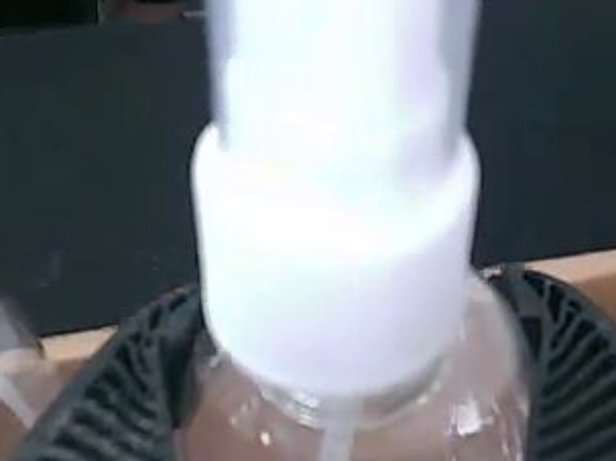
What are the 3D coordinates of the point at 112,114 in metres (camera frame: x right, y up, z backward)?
(-0.057, 0.034, -0.279)

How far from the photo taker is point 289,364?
101 mm

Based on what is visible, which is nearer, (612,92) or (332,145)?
(332,145)

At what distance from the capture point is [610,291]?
0.173m

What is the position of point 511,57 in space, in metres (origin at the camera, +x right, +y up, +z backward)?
(0.064, 0.055, -0.285)

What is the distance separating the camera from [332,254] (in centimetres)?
9.1

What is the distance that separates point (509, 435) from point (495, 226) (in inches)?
5.55

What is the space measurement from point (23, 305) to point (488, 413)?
0.159m

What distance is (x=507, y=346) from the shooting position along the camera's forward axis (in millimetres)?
112

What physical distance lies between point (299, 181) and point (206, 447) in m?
0.042

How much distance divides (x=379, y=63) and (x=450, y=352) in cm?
4.2

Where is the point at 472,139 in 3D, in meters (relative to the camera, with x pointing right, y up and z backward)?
(0.048, 0.027, -0.267)

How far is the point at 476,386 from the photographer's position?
0.109 meters

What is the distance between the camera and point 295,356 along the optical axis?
100 mm

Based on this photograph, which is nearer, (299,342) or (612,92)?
(299,342)

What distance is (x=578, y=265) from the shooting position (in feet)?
0.565

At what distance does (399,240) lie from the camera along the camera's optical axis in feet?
0.297

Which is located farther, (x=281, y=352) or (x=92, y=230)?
(x=92, y=230)

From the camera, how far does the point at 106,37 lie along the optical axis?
303 millimetres

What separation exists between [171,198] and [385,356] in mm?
166
